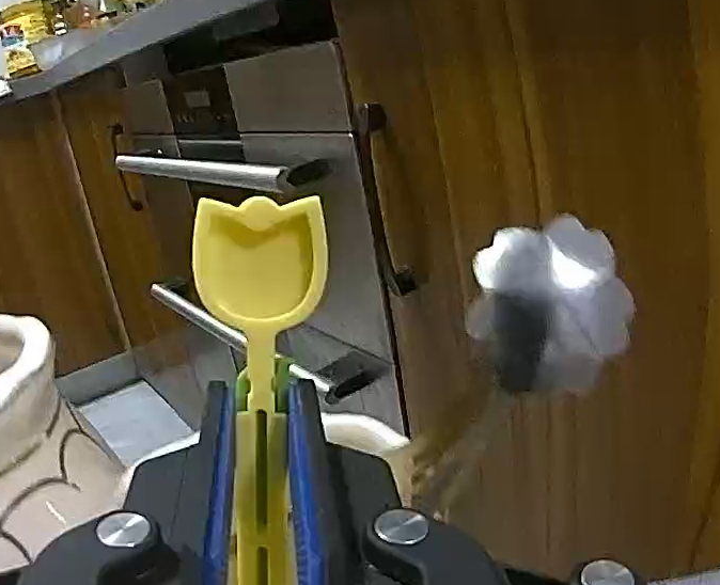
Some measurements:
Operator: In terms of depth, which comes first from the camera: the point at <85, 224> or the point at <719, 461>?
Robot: the point at <719, 461>
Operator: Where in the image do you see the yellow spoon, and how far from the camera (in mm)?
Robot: <261, 254>, 147 mm
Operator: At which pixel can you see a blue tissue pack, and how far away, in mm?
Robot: The camera can't see the blue tissue pack from here.
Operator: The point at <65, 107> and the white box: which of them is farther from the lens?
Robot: The camera can't see the white box from here.
